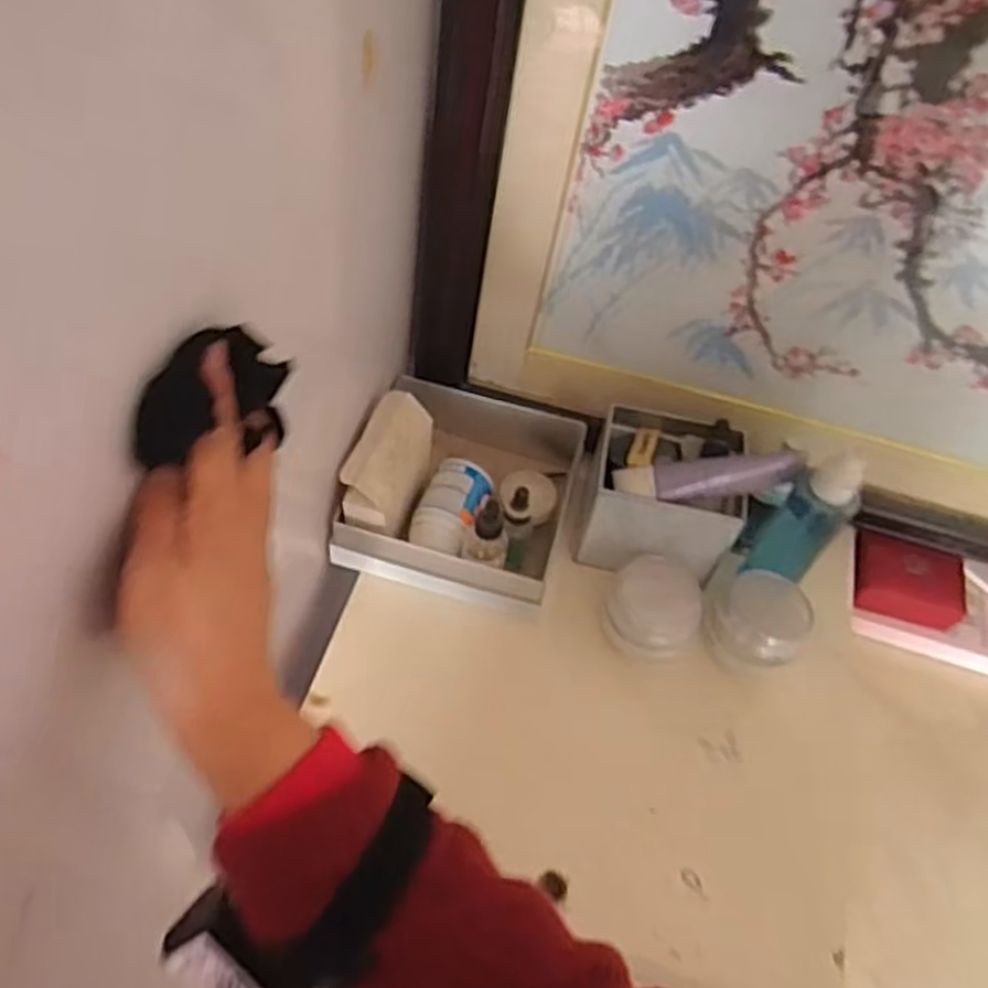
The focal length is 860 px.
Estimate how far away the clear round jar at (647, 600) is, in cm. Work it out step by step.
Edge pixels: (651, 554), (651, 658)
Actual size ≈ 7.6 cm
Size in pixels = 658 − 554 = 104 px
Distance = focal length × actual size / size in pixels = 860 × 7.6 / 104 = 62.8 cm
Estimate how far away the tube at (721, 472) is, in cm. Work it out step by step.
Edge pixels: (613, 486), (802, 469)
Actual size ≈ 13.4 cm
Size in pixels = √((802 − 613)² + (486 − 469)²) = 190 px
Distance = focal length × actual size / size in pixels = 860 × 13.4 / 190 = 60.7 cm
